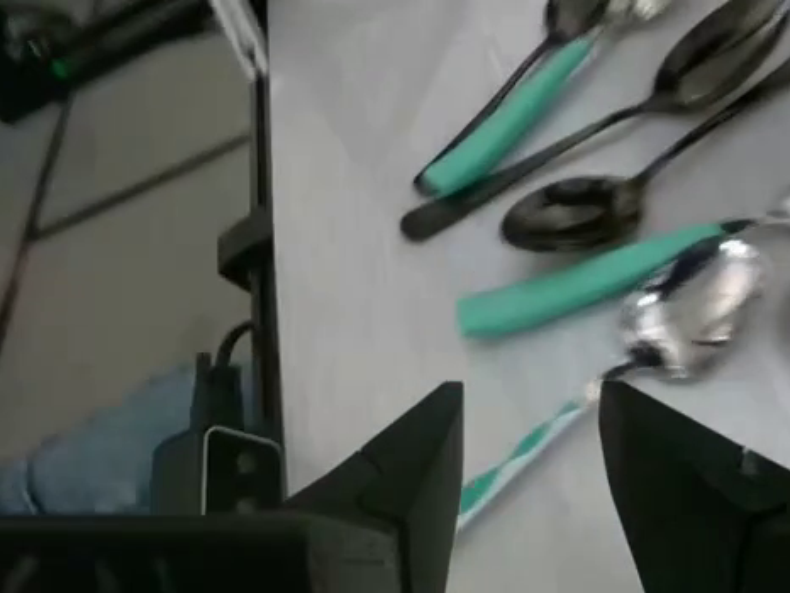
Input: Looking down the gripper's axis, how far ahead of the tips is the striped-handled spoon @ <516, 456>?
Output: 0.077 m in the pointing direction.
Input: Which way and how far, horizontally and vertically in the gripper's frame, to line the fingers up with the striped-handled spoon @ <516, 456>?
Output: Move 0.004 m right and 0.068 m down.
